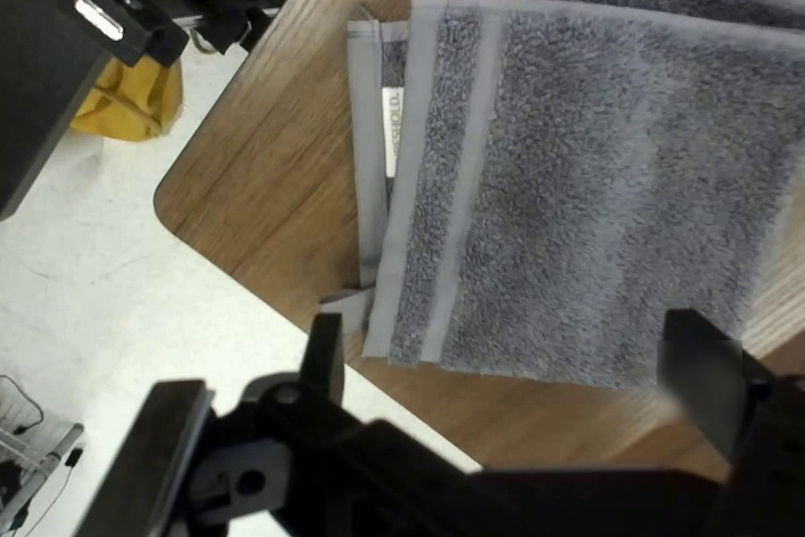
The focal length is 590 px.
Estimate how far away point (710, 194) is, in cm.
23.8
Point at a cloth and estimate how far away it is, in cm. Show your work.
Location: (615, 128)
Opposite edges: (401, 147), (787, 201)
Size in the image = sqrt((787 - 401)^2 + (201 - 147)^2) = 390 px
Real size: about 15.7 cm
Distance from the camera = focal length * real size / size in the image = 590 * 15.7 / 390 = 23.8 cm
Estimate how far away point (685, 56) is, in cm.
21.3
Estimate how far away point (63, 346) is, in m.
1.348
